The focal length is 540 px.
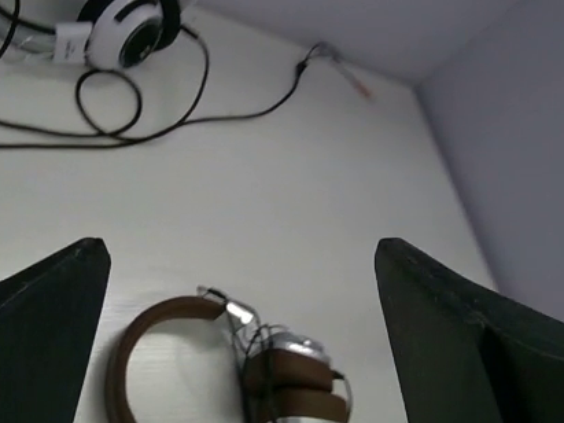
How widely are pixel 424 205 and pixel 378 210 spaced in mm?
117

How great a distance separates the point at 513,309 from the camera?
3.70 inches

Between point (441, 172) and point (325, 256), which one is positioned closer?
point (325, 256)

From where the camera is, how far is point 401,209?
2.607ft

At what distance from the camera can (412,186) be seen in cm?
84.2

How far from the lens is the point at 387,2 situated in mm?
820

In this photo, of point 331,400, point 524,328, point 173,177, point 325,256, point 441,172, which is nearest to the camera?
point 524,328

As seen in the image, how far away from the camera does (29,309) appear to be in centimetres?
10.0

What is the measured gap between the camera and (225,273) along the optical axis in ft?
1.79

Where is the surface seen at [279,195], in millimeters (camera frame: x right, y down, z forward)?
(-4, -19, 647)

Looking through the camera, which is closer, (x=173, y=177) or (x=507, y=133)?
(x=173, y=177)

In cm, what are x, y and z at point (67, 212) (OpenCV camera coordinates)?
(-19.1, 0.1, 47.0)

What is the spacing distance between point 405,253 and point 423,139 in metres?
0.85

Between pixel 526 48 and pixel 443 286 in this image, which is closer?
pixel 443 286

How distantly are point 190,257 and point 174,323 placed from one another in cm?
7.1

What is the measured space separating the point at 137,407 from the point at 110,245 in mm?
141

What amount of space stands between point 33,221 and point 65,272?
1.205ft

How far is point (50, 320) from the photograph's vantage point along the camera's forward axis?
4.29 inches

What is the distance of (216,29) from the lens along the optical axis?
73.5 cm

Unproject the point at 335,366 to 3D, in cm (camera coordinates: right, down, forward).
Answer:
(5.6, 16.2, 57.3)

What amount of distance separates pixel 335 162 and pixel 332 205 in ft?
0.26

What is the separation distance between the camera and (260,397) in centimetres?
45.9

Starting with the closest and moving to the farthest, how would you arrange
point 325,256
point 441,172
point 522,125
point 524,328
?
point 524,328
point 325,256
point 522,125
point 441,172
